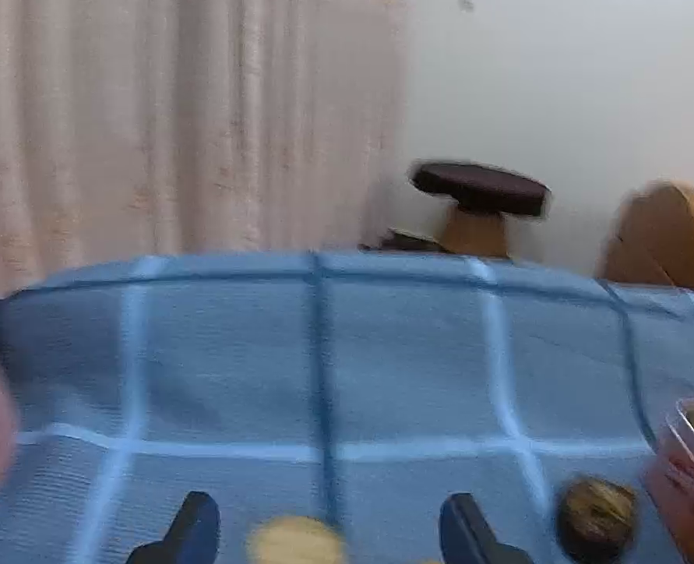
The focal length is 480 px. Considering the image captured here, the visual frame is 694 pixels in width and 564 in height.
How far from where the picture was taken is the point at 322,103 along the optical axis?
1784mm

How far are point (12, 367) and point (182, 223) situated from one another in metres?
1.09

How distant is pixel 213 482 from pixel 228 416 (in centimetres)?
4.2

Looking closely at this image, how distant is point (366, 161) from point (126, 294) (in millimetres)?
2066

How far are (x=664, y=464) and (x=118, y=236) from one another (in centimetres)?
111.6

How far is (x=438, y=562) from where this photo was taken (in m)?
0.15

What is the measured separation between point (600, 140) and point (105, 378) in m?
2.51

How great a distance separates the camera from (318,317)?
26.5 centimetres

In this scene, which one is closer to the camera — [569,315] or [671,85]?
[569,315]

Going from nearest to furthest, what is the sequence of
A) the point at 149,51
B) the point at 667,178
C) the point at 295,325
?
the point at 295,325, the point at 149,51, the point at 667,178

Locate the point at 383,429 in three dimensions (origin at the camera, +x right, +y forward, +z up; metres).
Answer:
(0.019, 0.236, -0.075)

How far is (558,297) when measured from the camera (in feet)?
0.97

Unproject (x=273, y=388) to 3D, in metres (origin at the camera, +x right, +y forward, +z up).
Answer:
(-0.038, 0.245, -0.055)

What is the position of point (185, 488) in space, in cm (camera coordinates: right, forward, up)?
(-7.4, 19.6, -9.2)

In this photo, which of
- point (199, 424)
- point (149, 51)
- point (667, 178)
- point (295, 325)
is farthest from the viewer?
point (667, 178)

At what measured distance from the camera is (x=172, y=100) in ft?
3.61

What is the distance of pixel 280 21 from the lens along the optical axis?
1.37 meters

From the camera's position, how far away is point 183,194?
125.8 centimetres

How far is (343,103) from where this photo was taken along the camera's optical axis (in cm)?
194.1

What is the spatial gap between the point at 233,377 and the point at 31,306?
14.0 centimetres

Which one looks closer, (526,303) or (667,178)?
(526,303)

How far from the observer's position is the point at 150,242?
3.747ft
